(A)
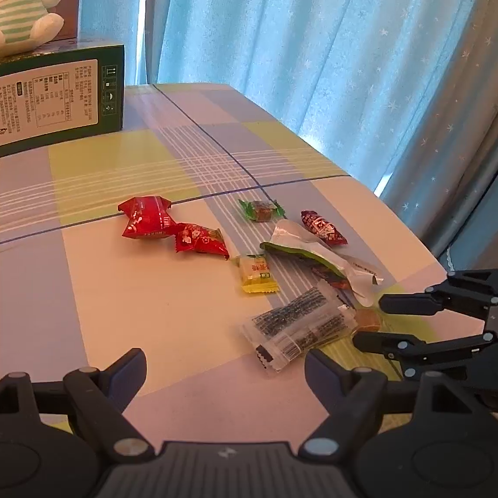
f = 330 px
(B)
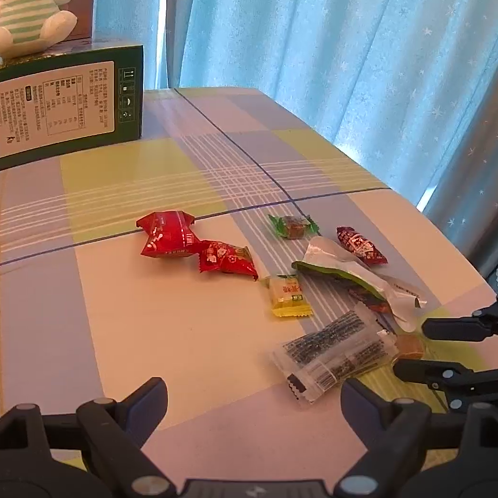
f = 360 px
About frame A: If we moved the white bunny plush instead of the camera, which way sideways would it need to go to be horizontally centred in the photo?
Right.
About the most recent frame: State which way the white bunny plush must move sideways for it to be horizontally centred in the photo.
Right.
